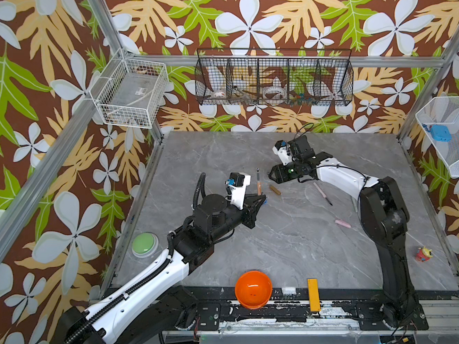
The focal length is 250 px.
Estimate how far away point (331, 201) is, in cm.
100.2
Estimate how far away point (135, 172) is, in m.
1.074
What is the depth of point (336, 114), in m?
1.173
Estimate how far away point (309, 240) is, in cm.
91.0
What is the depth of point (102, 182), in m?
0.851
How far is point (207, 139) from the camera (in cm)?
122.4
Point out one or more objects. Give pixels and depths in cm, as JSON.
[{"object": "yellow block", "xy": [313, 285], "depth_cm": 80.3}, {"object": "blue object in basket", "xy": [439, 132], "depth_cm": 87.4}, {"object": "black base rail", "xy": [223, 305], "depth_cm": 78.2}, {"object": "green push button", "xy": [143, 243], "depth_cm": 88.1}, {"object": "black wire basket", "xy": [267, 76], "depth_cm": 98.8}, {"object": "orange bowl", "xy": [253, 289], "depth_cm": 78.4}]
